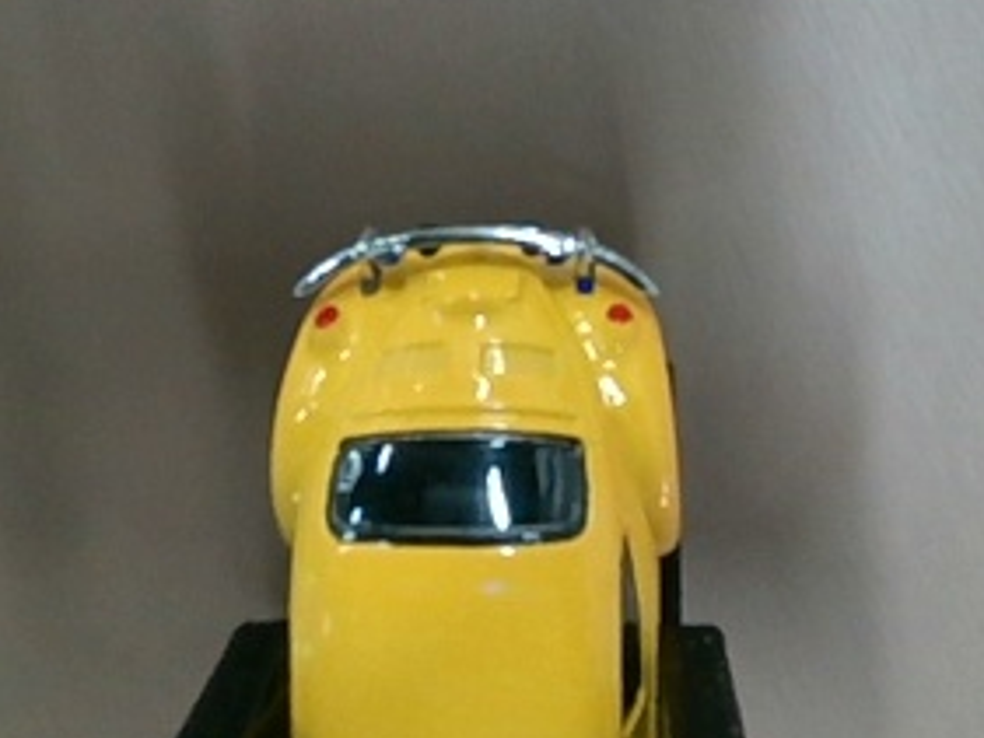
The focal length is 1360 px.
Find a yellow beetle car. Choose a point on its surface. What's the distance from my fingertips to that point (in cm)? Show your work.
Where the fingertips would meet: pixel (475, 699), depth: about 16.4 cm
Yellow beetle car: pixel (474, 484), depth: about 13.3 cm
Forward = object depth - fingertip depth = 13.3 - 16.4 = -3.1 cm
Right of the fingertips: about 0.2 cm
Down from the fingertips: about -3.3 cm
Total distance = sqrt(forward^2 + right^2 + down^2) = sqrt((-3.1)^2 + 0.2^2 + (-3.3)^2) = 4.5 cm
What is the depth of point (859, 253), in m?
0.17
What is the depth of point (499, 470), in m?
0.13
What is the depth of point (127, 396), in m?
0.18
